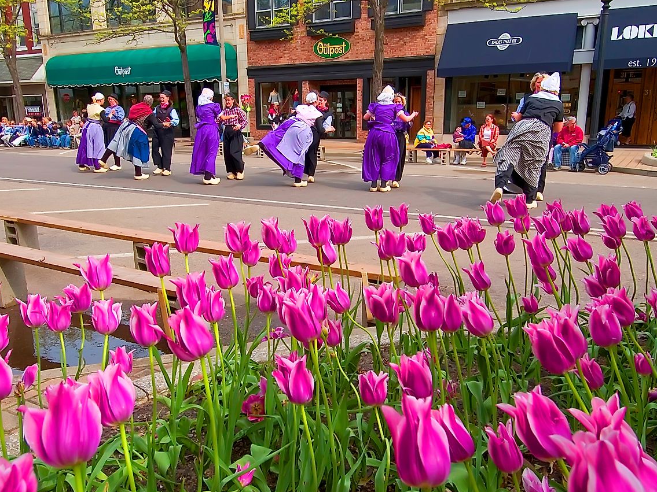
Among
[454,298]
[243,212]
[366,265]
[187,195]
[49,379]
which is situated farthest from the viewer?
[187,195]

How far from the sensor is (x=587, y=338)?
8.66 ft

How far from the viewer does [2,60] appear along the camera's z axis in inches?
1416

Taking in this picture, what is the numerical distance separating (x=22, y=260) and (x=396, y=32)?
828 inches

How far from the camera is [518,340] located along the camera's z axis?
2.75 m

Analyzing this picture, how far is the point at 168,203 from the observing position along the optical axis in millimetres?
10157

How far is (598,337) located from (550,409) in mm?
586

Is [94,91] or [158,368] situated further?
[94,91]

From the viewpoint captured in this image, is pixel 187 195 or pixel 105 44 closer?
pixel 187 195

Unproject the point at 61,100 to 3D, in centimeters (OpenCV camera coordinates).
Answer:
(-1394, -757, 3237)

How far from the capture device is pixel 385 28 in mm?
23413

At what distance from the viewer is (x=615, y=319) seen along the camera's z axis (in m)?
1.46

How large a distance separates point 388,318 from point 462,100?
2230 centimetres

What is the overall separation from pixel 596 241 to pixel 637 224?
4707 mm

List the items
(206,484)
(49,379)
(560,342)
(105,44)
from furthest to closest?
1. (105,44)
2. (49,379)
3. (206,484)
4. (560,342)

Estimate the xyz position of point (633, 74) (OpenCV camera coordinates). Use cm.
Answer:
(1007, -568, 2074)

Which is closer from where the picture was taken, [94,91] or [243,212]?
[243,212]

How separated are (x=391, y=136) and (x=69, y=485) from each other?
952 cm

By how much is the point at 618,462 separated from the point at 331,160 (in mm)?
18017

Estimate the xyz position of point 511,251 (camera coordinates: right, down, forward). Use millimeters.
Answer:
(717, 20, 2448)

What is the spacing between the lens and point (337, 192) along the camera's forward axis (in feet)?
36.8

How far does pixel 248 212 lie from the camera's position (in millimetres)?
9096

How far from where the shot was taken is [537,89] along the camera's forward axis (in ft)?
28.7
